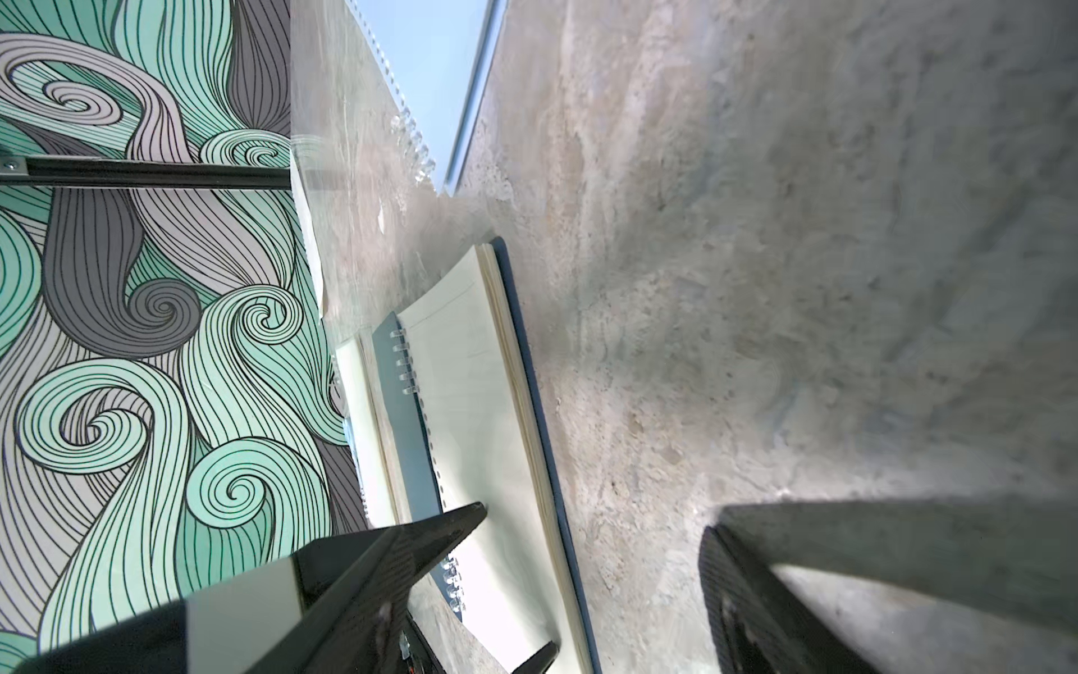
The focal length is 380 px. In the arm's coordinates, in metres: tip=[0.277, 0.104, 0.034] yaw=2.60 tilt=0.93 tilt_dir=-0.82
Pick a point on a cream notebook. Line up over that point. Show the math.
Cream notebook: at (518, 600)
Where the gripper would land: (632, 496)
Offset right in the image: about -0.065 m
Offset up in the image: about -0.092 m
Image right, in the arm's axes = (cos(yaw), sin(yaw)) = (cos(2.60), sin(2.60)) = (-0.857, 0.516)
Image up, in the arm's axes = (-sin(yaw), cos(yaw)) = (-0.516, -0.857)
Move = offset right * image right + offset up * image up = -0.065 * (-0.857, 0.516) + (-0.092) * (-0.516, -0.857) = (0.103, 0.045) m
New position = tip + move = (0.277, 0.104) + (0.103, 0.045) = (0.380, 0.149) m
Length of the move = sqrt(0.103^2 + 0.045^2) = 0.112 m
Lined up before moving (within 0.02 m)? 0.112 >= 0.02, so no
